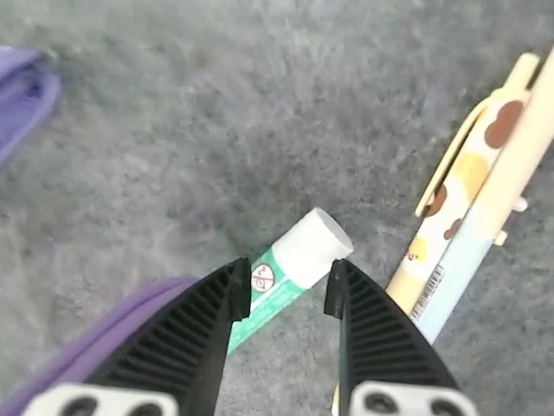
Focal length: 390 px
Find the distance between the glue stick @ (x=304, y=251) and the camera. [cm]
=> Approx. 13.0 cm
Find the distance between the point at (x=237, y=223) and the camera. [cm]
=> Approx. 14.7 cm
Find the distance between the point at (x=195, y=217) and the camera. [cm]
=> Approx. 14.9 cm
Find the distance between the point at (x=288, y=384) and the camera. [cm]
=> Approx. 15.6 cm
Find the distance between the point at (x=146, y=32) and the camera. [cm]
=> Approx. 13.7 cm
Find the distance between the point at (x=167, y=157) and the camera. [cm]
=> Approx. 14.5 cm
